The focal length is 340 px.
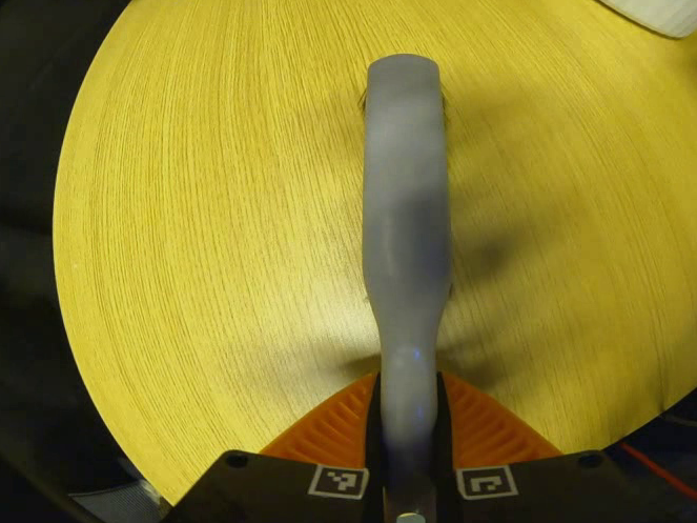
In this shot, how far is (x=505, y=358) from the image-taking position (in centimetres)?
15.9

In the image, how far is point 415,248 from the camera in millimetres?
109

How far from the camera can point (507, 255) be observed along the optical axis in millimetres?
161

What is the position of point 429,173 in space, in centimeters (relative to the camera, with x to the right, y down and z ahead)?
(2.8, -3.5, 11.1)

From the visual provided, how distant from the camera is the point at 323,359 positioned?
16.9 cm

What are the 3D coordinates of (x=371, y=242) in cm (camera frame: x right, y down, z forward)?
(0.8, -0.7, 11.4)

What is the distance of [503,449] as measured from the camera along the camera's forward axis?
79mm

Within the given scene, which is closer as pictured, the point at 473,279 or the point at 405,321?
the point at 405,321

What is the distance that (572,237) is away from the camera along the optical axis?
157 millimetres

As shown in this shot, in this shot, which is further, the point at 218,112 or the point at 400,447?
the point at 218,112

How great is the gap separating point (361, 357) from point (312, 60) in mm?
203

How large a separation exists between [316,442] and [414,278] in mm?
70

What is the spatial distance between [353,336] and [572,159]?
17.1 centimetres

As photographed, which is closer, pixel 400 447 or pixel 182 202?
pixel 400 447

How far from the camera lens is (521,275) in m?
0.160

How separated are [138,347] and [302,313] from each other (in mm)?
123

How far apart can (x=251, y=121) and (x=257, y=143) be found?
0.019m

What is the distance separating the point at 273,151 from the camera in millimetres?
178

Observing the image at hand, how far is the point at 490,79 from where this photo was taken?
167mm

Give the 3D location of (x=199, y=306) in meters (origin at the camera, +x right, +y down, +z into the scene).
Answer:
(-0.087, 0.030, 0.179)

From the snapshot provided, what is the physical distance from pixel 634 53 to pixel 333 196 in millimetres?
288
